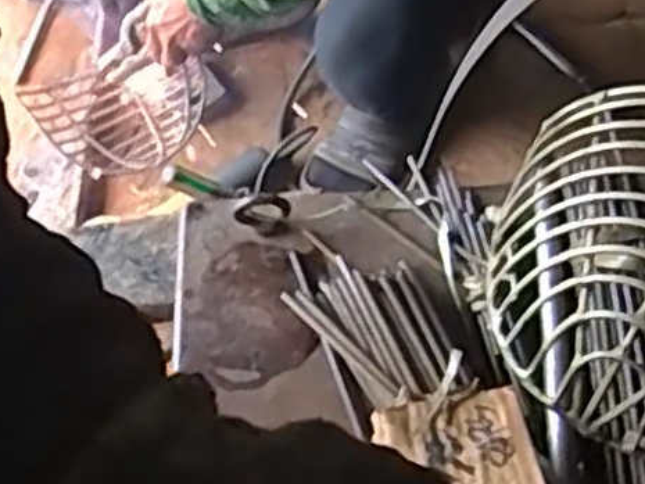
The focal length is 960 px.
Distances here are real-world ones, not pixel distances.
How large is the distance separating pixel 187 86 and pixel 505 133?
439 millimetres

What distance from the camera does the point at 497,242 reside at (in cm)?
64.7

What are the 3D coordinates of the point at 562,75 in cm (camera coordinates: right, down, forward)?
(33.9, -23.5, 131.3)

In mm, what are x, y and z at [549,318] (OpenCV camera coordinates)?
(144, 48, 596)

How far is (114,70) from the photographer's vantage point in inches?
51.31

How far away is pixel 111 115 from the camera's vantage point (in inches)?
53.70

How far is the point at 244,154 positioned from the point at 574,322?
0.801 meters

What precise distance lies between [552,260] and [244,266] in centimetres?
21.6

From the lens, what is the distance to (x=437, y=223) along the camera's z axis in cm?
66.4

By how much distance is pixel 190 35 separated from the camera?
1.160 meters

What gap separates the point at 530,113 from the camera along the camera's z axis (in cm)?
125.9

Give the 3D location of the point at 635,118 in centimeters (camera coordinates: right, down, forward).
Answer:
(20.4, -8.0, 59.9)

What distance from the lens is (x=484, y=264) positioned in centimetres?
64.1

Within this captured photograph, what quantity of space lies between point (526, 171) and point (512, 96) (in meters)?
0.648

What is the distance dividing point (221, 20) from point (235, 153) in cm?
22.7

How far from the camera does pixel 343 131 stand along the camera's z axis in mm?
1262

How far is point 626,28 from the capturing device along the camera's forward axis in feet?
4.527
